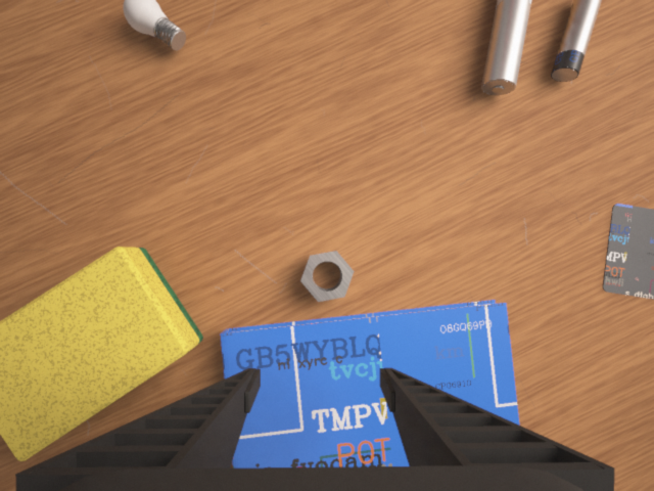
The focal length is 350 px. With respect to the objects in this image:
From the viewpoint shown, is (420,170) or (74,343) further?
(420,170)

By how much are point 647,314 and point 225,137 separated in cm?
27.4

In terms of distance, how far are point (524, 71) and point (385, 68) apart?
0.085 metres

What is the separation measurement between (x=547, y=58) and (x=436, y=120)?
79mm

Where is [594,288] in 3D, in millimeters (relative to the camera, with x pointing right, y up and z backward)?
(161, -26, -208)

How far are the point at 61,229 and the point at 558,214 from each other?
291mm

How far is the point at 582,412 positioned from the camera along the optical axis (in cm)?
20.6

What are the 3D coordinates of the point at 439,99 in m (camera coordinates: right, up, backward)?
(0.068, 0.087, -0.207)

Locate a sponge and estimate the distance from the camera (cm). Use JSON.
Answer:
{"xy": [87, 347], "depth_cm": 17.0}

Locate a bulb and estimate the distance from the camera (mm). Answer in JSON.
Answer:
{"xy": [153, 23], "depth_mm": 186}

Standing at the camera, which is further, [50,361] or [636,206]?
[636,206]

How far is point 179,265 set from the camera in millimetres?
199

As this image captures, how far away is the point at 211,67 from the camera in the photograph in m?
0.202

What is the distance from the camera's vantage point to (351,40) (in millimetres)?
206

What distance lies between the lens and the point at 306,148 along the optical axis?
20.3cm

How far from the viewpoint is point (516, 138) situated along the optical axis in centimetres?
20.9

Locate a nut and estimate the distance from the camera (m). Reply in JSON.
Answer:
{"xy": [331, 293], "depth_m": 0.188}

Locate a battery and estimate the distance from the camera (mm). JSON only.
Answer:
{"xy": [506, 46], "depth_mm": 191}

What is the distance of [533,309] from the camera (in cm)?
20.7

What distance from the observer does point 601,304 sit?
8.20 inches
